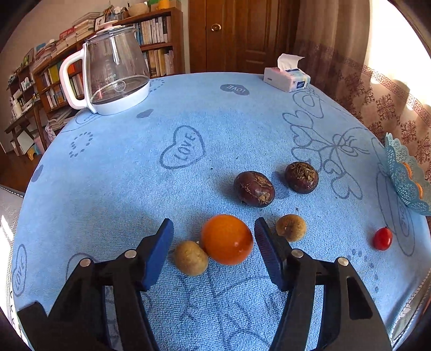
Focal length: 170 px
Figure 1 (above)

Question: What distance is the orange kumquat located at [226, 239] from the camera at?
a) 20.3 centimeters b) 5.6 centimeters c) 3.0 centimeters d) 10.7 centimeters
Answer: d)

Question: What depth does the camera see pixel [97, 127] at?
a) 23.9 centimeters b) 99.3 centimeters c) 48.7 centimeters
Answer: a)

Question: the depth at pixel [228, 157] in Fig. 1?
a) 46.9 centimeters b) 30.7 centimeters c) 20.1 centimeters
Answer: c)

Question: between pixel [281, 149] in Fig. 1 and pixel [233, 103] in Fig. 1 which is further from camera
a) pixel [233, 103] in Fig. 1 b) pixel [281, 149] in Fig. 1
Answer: a)

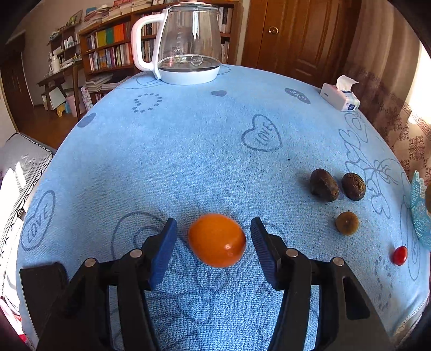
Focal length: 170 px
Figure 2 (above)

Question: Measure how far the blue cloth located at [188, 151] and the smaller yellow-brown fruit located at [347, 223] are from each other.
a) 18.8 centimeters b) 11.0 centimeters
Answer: a)

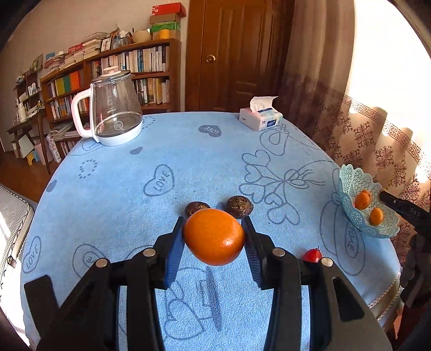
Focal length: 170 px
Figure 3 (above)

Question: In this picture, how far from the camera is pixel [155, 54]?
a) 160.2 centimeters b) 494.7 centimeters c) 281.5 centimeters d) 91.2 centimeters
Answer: d)

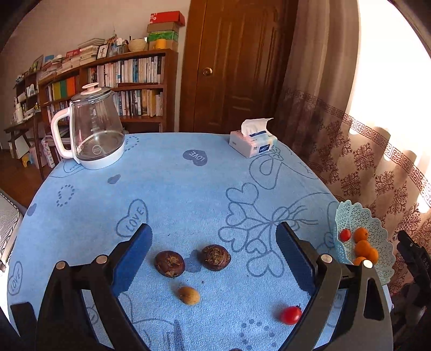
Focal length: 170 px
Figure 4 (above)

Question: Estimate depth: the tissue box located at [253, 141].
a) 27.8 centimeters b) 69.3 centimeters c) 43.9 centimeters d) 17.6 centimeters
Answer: c)

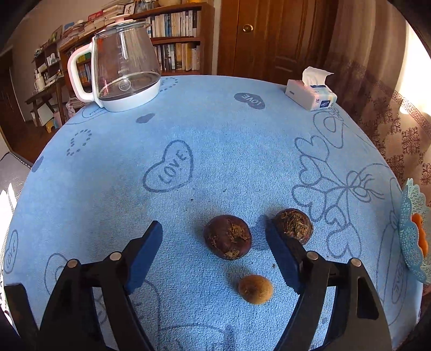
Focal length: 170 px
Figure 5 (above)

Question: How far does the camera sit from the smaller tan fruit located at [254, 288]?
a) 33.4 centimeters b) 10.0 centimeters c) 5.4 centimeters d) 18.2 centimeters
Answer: b)

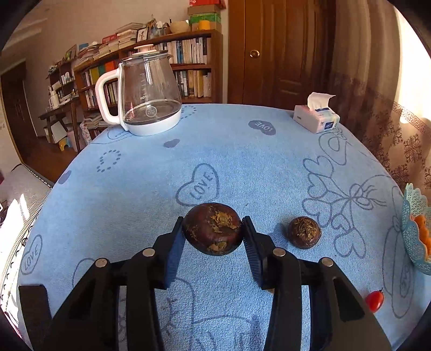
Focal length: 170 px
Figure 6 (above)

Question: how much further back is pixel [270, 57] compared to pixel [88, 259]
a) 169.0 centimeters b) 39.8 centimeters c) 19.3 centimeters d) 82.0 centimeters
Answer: d)

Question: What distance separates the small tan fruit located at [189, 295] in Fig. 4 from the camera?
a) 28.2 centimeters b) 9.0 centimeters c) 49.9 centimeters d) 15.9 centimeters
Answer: d)

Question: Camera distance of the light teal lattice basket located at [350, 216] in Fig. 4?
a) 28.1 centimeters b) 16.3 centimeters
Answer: a)

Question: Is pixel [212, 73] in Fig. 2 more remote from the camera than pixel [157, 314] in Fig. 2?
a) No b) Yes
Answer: b)

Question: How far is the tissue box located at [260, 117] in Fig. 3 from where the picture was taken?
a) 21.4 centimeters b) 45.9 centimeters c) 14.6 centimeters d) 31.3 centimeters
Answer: b)

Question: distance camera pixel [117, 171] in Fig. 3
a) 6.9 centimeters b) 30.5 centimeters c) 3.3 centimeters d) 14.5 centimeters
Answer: b)

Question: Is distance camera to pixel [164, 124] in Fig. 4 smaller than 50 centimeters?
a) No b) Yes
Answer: a)

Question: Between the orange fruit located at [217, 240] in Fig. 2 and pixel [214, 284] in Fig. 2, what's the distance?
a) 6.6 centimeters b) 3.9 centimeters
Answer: b)

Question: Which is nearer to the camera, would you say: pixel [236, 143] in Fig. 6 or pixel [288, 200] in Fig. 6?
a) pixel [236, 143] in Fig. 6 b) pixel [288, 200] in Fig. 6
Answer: b)

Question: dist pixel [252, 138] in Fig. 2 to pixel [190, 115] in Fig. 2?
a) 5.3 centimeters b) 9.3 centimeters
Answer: b)

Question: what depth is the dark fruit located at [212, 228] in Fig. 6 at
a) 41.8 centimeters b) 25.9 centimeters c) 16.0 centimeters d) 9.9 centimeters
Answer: d)

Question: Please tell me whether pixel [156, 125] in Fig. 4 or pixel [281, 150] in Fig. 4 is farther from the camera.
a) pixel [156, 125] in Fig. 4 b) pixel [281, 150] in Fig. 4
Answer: a)

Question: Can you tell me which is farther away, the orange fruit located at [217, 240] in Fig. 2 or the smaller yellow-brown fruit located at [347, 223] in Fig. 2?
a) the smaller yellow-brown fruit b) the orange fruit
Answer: a)

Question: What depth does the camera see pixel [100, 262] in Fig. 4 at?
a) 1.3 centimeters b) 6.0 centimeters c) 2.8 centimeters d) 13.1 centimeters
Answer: b)

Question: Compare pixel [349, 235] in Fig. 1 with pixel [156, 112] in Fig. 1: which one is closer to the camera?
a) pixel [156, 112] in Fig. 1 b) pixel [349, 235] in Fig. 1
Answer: b)

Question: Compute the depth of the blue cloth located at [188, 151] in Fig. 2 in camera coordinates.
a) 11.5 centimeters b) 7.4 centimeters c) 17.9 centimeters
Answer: c)

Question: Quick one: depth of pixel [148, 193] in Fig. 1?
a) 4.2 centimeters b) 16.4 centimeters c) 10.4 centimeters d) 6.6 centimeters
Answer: b)

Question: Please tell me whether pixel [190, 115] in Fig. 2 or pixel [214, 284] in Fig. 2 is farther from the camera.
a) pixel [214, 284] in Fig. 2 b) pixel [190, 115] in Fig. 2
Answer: b)

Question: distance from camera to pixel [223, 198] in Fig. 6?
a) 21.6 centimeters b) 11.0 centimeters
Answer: a)

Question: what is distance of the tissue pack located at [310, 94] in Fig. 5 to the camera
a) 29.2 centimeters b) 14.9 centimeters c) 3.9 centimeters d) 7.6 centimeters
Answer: a)

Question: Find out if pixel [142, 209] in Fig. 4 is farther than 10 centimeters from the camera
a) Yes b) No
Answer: a)

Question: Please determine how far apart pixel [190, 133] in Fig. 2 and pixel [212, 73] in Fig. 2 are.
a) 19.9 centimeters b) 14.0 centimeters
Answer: a)

